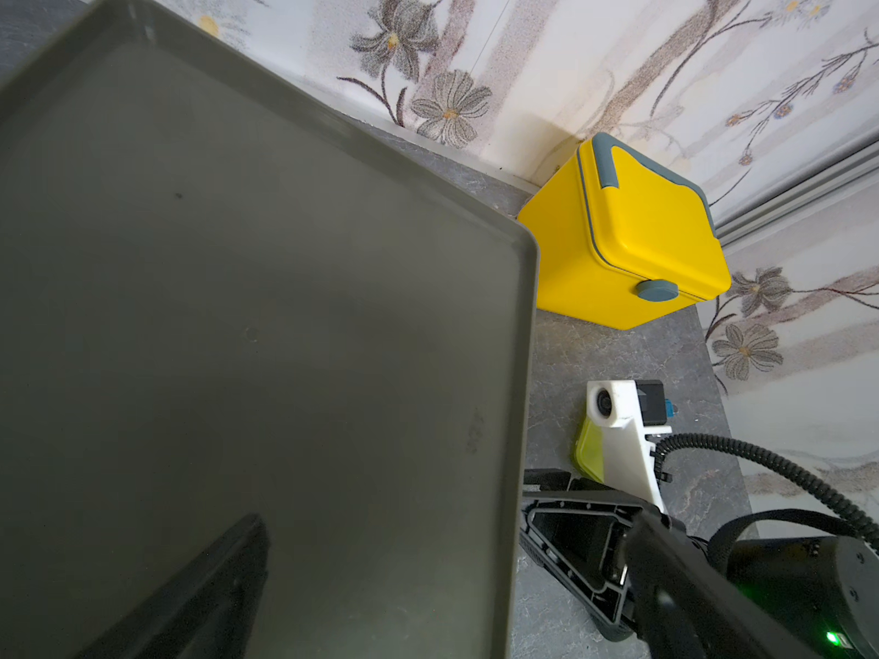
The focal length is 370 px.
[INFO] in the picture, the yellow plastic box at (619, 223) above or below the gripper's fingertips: Above
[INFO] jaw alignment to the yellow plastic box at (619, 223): Right by 7.1 inches and up by 0.2 inches
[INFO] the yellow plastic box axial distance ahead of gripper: 12.5 inches
